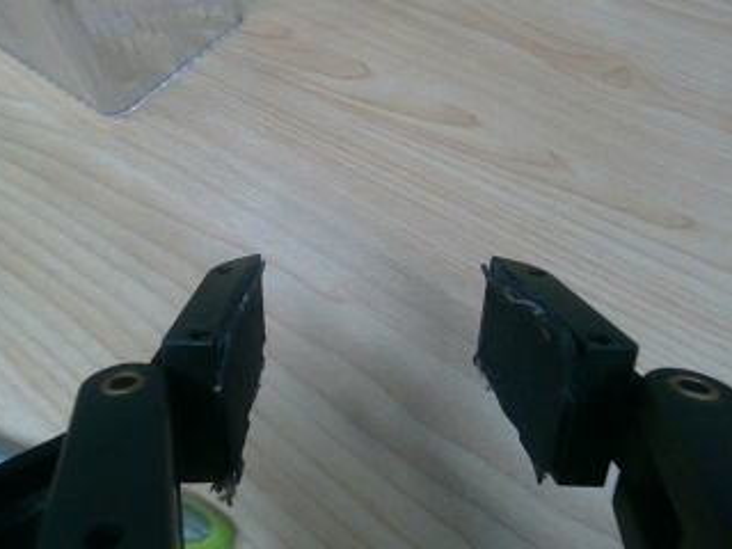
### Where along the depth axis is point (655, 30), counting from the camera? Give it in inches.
That's 9.2in.

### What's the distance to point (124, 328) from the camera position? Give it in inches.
5.9in, roughly.

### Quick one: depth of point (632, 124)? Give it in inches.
That's 8.1in.

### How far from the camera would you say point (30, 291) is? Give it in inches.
Looks like 6.0in.

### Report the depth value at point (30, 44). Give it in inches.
About 7.0in from the camera.

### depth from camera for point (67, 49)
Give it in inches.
Looks like 6.4in.

